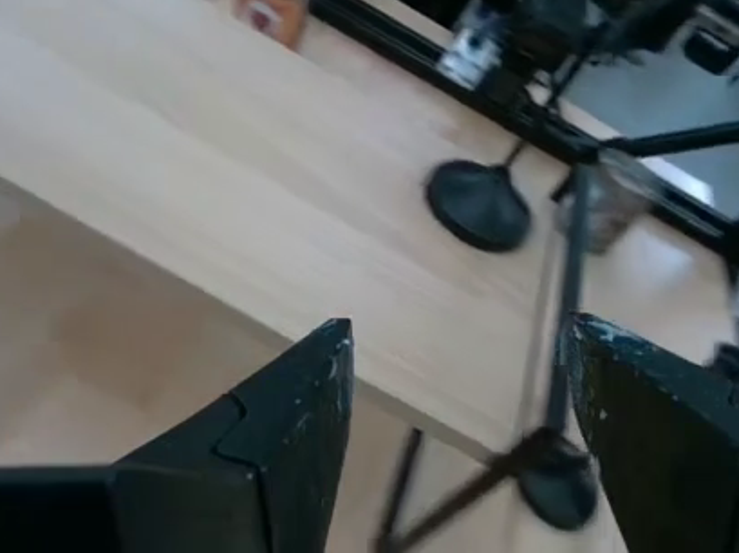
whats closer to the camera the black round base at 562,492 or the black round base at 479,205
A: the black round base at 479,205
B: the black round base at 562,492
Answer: A
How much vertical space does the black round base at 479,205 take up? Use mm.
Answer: 21 millimetres.
